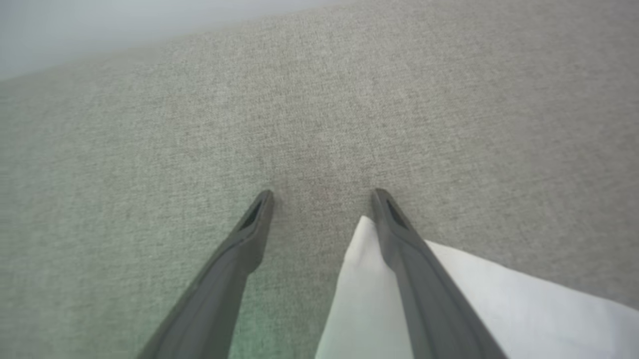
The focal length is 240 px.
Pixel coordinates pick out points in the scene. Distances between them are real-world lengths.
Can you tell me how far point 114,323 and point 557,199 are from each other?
0.595 ft

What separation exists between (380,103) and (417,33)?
2.10 inches

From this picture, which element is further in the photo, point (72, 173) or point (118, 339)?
point (72, 173)

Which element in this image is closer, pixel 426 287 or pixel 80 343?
pixel 426 287

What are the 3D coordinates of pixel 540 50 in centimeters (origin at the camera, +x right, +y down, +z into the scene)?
(11.5, -7.4, 12.1)

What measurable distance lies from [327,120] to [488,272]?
3.64 inches

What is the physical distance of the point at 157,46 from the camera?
0.465ft

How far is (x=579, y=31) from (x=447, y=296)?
17.3 cm

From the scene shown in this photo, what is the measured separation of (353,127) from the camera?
11.5 cm

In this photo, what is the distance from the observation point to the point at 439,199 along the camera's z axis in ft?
0.331

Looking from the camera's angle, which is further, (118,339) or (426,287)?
(118,339)

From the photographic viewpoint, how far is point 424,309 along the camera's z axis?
6.2cm

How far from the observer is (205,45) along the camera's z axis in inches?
5.51

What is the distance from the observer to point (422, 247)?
0.075m

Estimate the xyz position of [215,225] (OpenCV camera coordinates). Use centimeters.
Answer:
(-4.5, 1.5, 10.3)

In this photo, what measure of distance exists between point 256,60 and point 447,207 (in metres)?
0.123

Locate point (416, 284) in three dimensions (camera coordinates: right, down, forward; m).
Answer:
(0.027, 0.027, 0.068)

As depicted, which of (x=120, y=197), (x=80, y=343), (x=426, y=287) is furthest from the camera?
(x=120, y=197)

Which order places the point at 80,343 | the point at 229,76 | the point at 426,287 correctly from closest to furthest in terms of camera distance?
the point at 426,287 < the point at 80,343 < the point at 229,76

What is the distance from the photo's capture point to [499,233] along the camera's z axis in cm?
9.3

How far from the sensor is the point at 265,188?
108 millimetres

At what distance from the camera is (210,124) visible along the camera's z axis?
0.395ft

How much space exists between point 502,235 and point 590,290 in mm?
36
